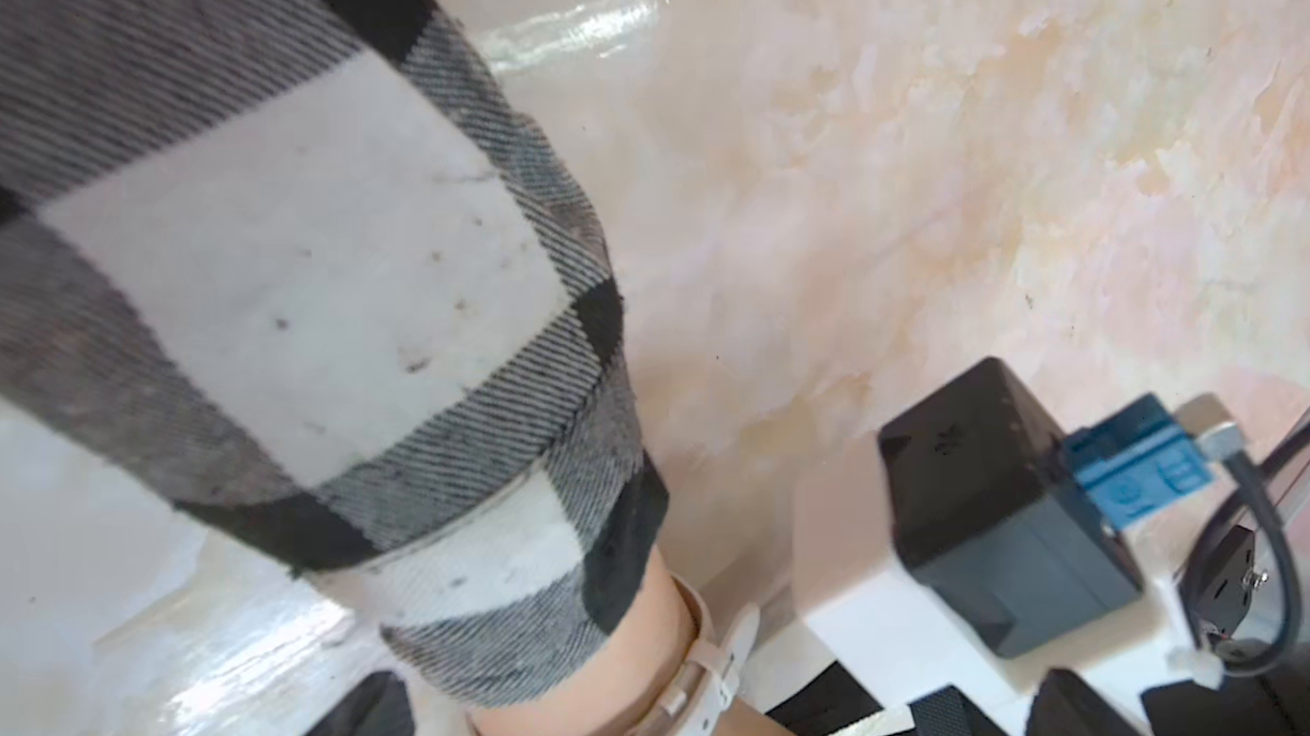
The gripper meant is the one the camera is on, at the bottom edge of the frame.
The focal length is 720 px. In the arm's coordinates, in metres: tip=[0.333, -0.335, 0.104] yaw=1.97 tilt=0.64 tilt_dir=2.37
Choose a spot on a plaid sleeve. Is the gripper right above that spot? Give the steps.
Plaid sleeve: at (243, 248)
Spot straight below the gripper: (631, 591)
Error right in the picture: about -0.046 m
Error up in the picture: about 0.059 m
Picture right, in the arm's axes = (cos(yaw), sin(yaw)) = (cos(1.97), sin(1.97)) = (-0.389, 0.921)
Picture up, in the arm's axes = (-sin(yaw), cos(yaw)) = (-0.921, -0.389)
Move = error right * picture right + error up * picture up = -0.046 * (-0.389, 0.921) + 0.059 * (-0.921, -0.389) = (-0.036, -0.065) m
New position = tip + move = (0.333, -0.335) + (-0.036, -0.065) = (0.297, -0.400) m
Distance to move = sqrt((-0.036)^2 + (-0.065)^2) = 0.074 m
Lined up (within 0.02 m)? 0.074 >= 0.02, so no
